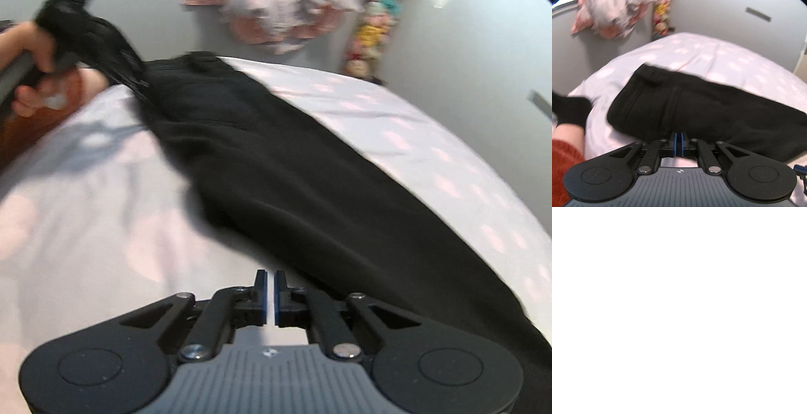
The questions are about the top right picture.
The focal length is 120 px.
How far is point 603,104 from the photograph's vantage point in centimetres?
25.1

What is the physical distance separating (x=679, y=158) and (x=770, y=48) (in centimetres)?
206.7

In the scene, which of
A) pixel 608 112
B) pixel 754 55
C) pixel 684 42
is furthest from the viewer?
pixel 754 55

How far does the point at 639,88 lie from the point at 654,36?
1.896 meters

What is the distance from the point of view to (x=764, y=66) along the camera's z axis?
1.997 ft

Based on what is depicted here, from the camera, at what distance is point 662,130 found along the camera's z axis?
0.187 m

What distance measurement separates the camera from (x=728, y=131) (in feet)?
0.680

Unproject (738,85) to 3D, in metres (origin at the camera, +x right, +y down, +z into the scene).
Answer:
(0.200, -0.070, 0.369)

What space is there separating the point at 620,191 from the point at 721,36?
1.984 metres

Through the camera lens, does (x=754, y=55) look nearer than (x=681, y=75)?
No

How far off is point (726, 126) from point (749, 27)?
6.160 feet

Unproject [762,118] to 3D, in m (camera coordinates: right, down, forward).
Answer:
(0.211, 0.030, 0.252)

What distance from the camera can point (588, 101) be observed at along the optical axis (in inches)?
9.19

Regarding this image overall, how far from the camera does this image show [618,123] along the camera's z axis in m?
0.174

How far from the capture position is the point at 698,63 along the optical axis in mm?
452

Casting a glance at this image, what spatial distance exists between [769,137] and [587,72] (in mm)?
1415

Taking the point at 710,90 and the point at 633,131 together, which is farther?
the point at 710,90

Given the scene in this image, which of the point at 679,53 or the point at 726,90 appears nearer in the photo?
the point at 726,90

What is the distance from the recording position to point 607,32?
794 mm

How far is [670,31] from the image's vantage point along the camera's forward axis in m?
1.763

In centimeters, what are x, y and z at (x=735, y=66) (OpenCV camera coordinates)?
(25.8, -18.8, 49.0)

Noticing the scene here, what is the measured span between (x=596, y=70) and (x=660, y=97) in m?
1.253

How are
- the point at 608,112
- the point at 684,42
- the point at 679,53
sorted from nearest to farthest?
the point at 608,112 → the point at 679,53 → the point at 684,42
